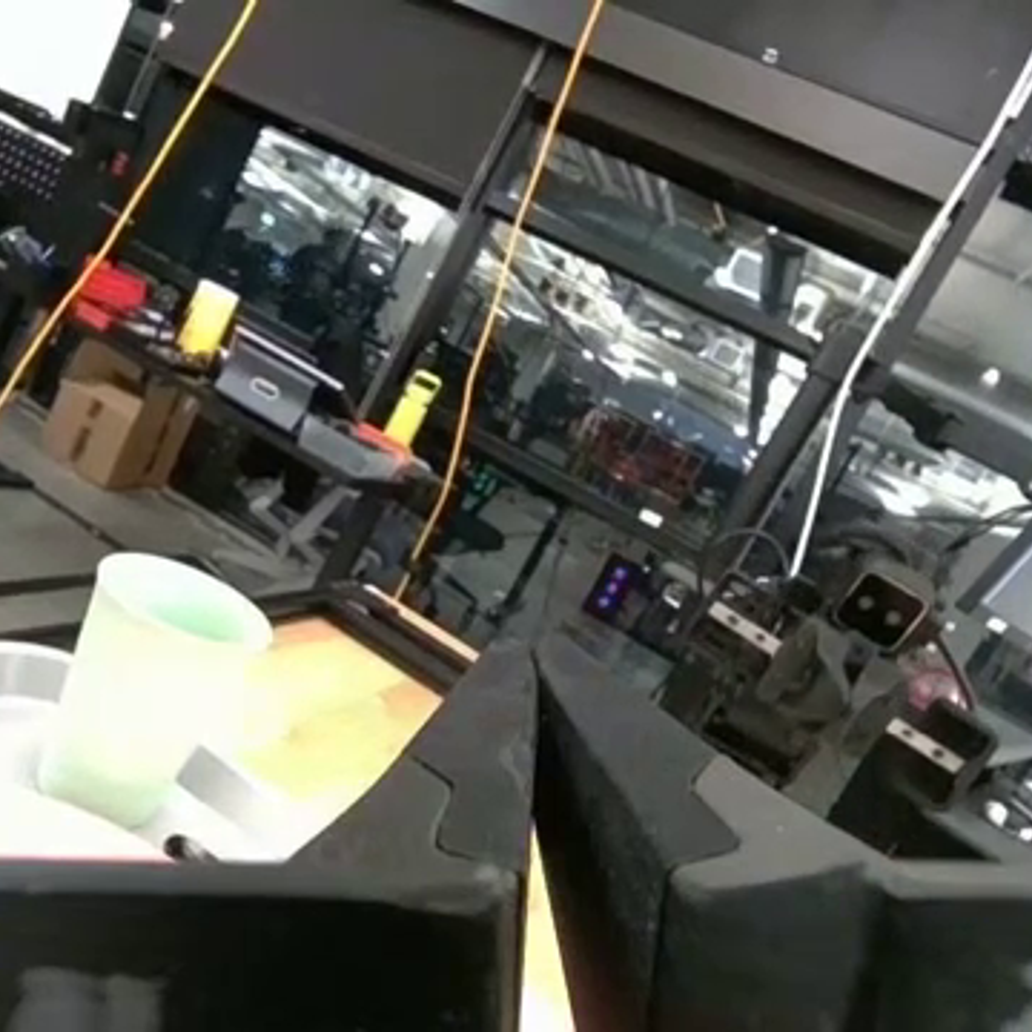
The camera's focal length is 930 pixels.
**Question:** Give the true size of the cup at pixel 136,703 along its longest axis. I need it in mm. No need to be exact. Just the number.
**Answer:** 116

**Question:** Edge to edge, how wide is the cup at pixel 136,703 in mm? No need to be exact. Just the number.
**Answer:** 64

